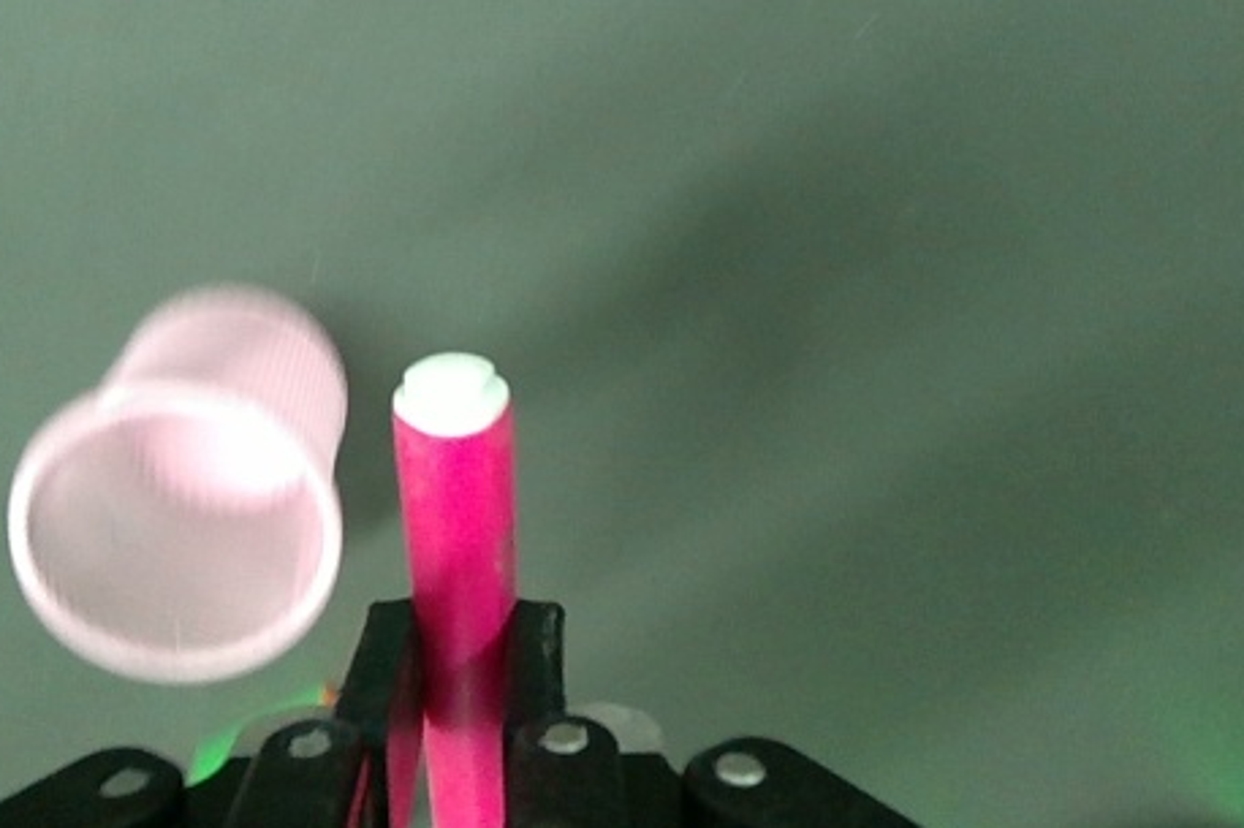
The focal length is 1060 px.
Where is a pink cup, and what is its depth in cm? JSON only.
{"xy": [177, 519], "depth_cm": 37.1}
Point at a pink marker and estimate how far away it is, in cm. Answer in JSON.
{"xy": [454, 403], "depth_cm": 13.5}
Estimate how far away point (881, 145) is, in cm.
37.4
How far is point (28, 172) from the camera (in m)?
0.345
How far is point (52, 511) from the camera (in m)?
0.302
